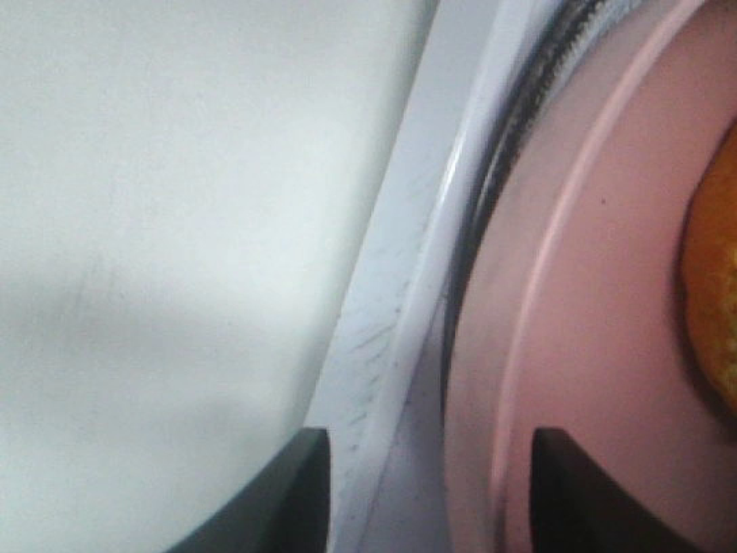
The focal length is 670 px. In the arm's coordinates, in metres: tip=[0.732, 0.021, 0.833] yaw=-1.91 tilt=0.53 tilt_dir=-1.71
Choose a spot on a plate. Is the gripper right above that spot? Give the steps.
Plate: at (596, 340)
Where the gripper would land: (434, 475)
Error right in the image ≈ 0.061 m
Error up in the image ≈ 0.009 m
Image right, in the arm's axes = (cos(yaw), sin(yaw)) = (cos(-1.91), sin(-1.91)) = (-0.333, -0.943)
Image up, in the arm's axes = (-sin(yaw), cos(yaw)) = (0.943, -0.333)
Move = error right · image right + error up · image up = 0.061 · (-0.333, -0.943) + 0.009 · (0.943, -0.333) = (-0.012, -0.061) m
Goal = tip + move = (0.732, 0.021) + (-0.012, -0.061) = (0.720, -0.040) m
Distance to move = √((-0.012)² + (-0.061)²) = 0.062 m
Lined up (within 0.02 m)? 0.062 ≥ 0.02, so no
